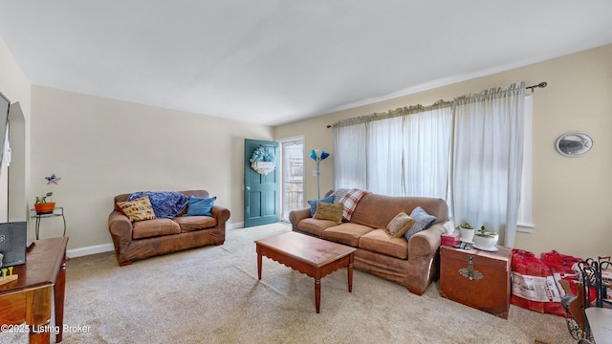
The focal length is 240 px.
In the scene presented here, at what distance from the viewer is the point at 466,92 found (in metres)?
2.99

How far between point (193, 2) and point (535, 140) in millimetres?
3463

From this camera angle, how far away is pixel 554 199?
8.00ft

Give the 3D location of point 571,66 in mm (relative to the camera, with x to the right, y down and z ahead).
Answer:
(2631, -1048, 2352)

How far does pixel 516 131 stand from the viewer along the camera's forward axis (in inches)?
101

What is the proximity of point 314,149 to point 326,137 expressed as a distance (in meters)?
0.38

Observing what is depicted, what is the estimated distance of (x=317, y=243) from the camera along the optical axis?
263 centimetres

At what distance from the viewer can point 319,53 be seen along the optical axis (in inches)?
92.9

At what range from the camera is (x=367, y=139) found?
3.93 m

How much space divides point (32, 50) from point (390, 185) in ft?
14.4

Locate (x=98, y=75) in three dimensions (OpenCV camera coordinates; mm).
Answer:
(-2513, -1166, 2879)

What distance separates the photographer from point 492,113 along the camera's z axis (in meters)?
2.72

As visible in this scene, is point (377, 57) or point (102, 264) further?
point (102, 264)

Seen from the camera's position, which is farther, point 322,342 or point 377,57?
point 377,57

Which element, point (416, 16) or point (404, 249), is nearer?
point (416, 16)

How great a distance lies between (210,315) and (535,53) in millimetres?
3916

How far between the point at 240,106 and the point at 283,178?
231cm

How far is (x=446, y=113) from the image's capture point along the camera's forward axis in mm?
3121

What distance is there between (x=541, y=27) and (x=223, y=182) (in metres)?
4.97

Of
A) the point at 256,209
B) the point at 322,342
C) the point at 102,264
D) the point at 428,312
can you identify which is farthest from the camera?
the point at 256,209

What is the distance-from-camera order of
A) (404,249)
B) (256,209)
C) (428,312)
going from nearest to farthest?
(428,312) < (404,249) < (256,209)

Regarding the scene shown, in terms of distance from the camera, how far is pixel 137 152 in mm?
3959

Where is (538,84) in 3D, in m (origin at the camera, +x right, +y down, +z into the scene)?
(2.46, -0.92, 2.51)
